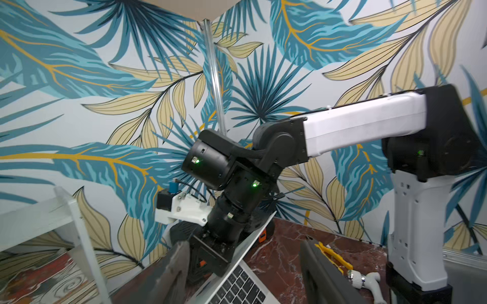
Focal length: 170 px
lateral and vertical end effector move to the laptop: 9 mm to the left, then 369 mm down.
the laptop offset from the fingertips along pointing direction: 164 mm.
